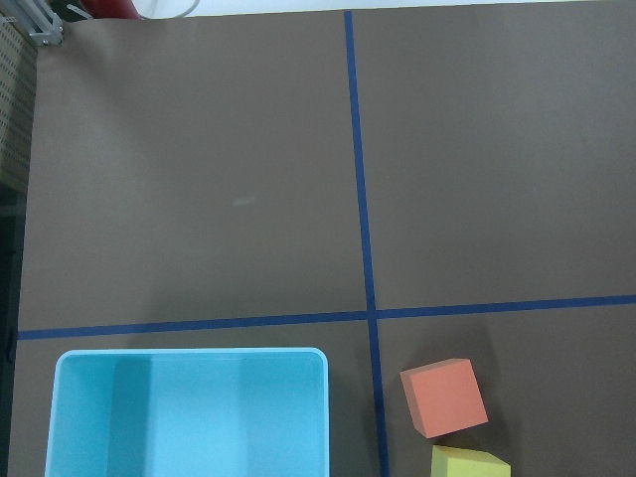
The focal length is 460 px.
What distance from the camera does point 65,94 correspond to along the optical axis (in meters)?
0.587

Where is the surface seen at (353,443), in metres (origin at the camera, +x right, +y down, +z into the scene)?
(0.038, 0.220, 0.498)

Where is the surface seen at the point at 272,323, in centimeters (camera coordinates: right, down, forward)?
(-5.2, 9.5, 52.6)

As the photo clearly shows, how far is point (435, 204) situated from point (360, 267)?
0.397 feet

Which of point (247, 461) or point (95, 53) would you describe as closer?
point (247, 461)

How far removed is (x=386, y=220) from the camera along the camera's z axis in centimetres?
55.3

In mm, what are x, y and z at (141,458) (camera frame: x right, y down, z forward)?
(-188, 233, 491)

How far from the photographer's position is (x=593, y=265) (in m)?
0.541

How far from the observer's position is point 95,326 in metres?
0.524

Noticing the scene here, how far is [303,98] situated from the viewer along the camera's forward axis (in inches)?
23.10

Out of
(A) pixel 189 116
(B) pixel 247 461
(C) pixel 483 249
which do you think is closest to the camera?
(B) pixel 247 461

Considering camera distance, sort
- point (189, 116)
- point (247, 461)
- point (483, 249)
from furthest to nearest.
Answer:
point (189, 116), point (483, 249), point (247, 461)

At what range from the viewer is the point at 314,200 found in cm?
55.8

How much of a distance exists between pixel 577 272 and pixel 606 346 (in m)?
0.087

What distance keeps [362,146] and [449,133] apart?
11.1 cm

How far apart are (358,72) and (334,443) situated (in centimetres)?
44.9

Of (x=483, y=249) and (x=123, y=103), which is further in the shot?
(x=123, y=103)

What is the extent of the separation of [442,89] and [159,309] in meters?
0.441

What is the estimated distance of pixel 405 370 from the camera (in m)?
0.515

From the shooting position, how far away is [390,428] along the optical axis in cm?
50.1

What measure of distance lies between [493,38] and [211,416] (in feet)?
1.917

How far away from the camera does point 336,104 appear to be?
0.585 metres
